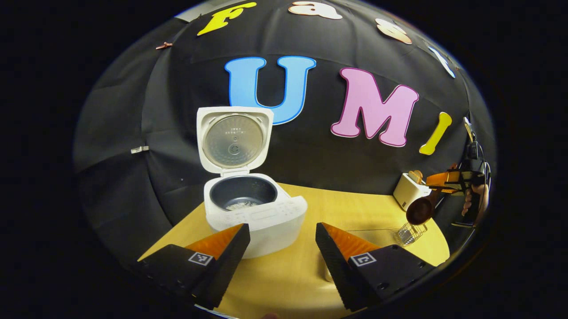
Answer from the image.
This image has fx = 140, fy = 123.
| depth at pixel (282, 241) | 29.4 cm |
| depth at pixel (251, 78) | 41.5 cm |
| depth at pixel (292, 231) | 29.1 cm |
